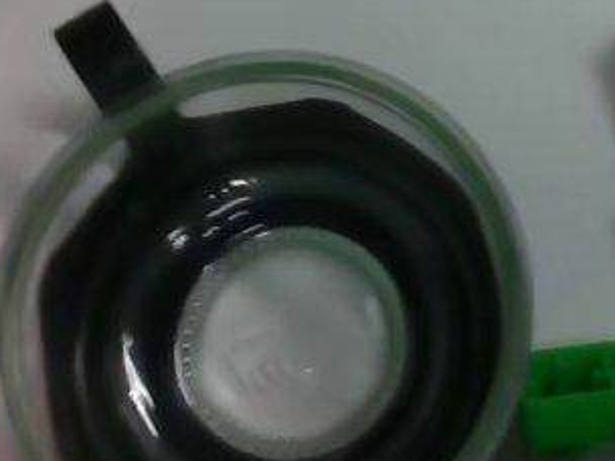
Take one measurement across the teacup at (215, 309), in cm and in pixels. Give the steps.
Physical span ≈ 9.1 cm
Opposite edges: (2, 260), (522, 381)
Span in pixels = √((522 - 2)² + (381 - 260)²) = 534 px
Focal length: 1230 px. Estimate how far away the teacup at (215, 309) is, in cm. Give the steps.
Depth = focal length · physical span / span in pixels = 1230 · 9.1 / 534 = 21.0 cm
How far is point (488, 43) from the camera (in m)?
0.24
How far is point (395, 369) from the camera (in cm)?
21.5
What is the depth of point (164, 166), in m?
0.22
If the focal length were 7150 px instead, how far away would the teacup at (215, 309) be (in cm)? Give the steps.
Depth = focal length · physical span / span in pixels = 7150 · 9.1 / 534 = 121.8 cm
